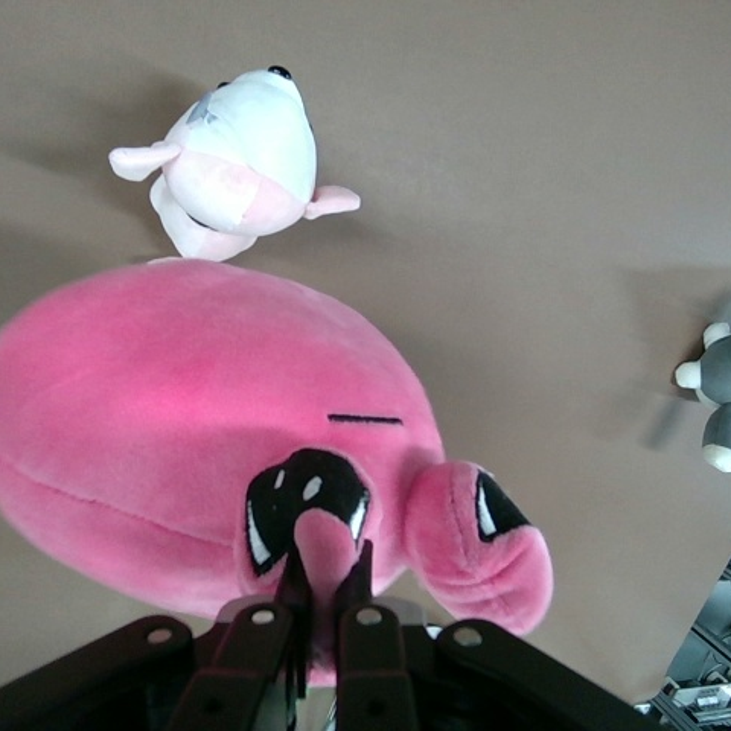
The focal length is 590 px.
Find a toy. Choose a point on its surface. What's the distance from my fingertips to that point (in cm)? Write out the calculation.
Where the fingertips would meet: at (330, 595), depth ≈ 16.4 cm
Toy: at (235, 183), depth ≈ 37.2 cm
Forward = object depth - fingertip depth = 37.2 - 16.4 = 20.8 cm
Right of the fingertips ≈ -7.3 cm
Down from the fingertips ≈ -18.1 cm
Straight-line distance = √(forward² + right² + down²) = √(20.8² + (-7.3)² + (-18.1)²) = 28.5 cm
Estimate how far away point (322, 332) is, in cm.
20.2
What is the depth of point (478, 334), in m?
0.686
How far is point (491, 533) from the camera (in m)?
0.167
